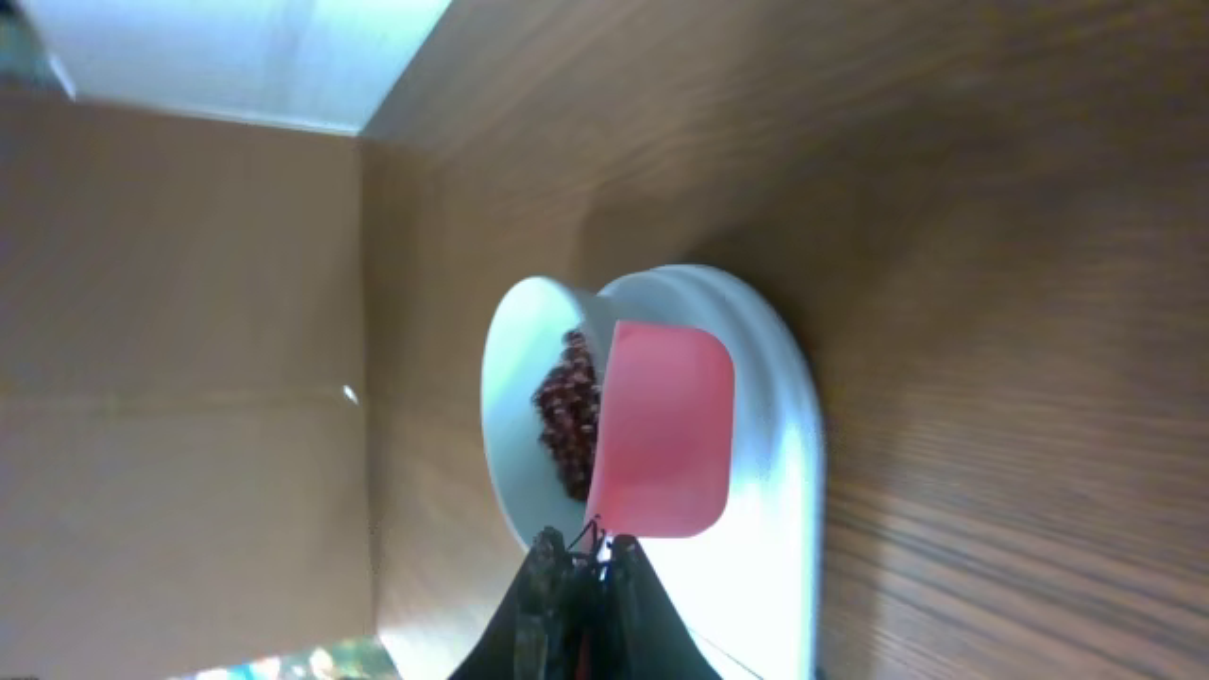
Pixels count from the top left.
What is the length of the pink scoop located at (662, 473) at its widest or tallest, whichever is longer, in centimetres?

About 3.9 cm.

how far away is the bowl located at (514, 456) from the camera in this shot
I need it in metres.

About 0.306 m.

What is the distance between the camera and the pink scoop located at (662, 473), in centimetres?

About 10.7 cm.

